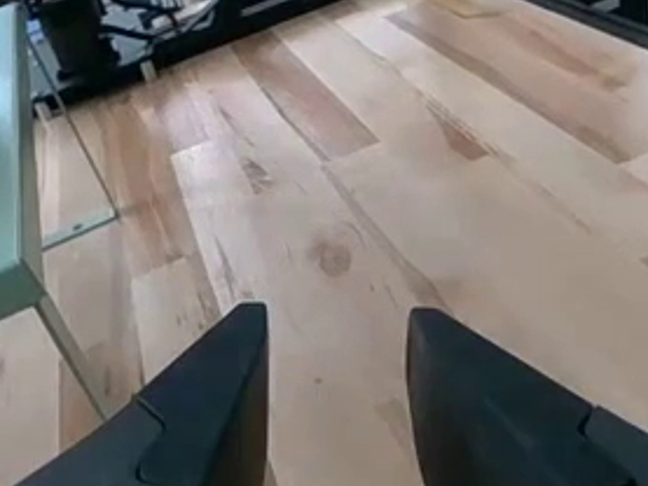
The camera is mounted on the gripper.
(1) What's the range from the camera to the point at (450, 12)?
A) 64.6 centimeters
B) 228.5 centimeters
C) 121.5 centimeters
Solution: A)
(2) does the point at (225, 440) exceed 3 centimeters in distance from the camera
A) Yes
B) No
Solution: A)
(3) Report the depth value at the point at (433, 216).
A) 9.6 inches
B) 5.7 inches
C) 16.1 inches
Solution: C)
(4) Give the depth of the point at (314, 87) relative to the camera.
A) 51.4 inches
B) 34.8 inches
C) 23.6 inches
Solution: C)
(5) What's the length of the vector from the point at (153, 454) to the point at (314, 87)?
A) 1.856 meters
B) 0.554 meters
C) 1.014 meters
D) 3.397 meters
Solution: B)
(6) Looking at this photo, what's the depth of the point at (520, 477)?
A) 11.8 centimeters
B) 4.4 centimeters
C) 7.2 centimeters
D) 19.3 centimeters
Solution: C)
